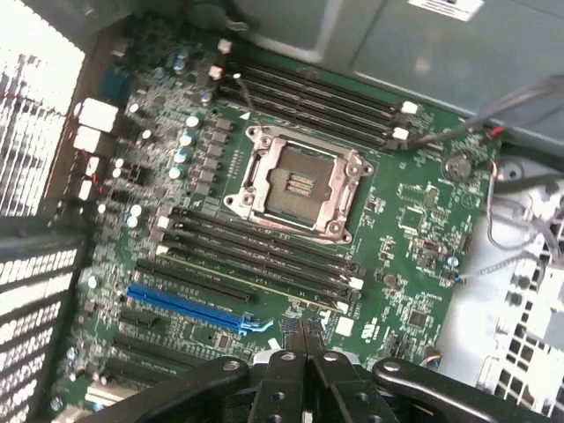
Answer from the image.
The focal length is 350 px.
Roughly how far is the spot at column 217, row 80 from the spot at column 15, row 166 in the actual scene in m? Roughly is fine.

0.14 metres

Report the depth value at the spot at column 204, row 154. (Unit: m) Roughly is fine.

0.27 metres

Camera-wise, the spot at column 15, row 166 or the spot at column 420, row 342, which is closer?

the spot at column 15, row 166

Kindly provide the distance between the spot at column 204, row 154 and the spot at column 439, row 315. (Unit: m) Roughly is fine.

0.22 metres

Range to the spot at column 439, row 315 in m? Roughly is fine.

0.27 metres

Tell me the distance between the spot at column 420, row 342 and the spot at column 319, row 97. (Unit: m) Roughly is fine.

0.21 metres

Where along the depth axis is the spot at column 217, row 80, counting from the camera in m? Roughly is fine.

0.25 metres

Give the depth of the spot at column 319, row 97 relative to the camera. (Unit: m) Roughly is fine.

0.27 metres

